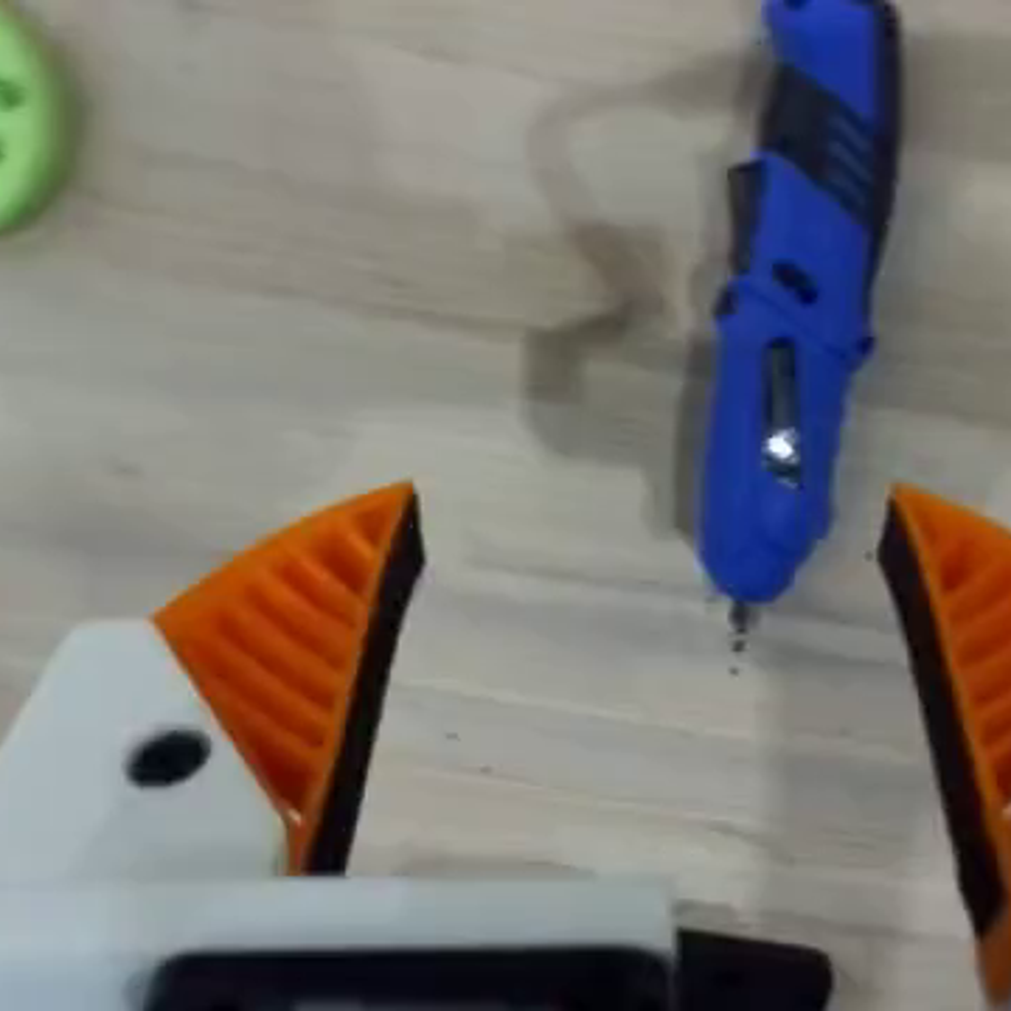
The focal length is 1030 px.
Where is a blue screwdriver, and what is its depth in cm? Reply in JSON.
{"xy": [813, 195], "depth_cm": 35.5}
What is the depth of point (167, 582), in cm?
43.5
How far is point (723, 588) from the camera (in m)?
0.394
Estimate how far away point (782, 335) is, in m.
0.361
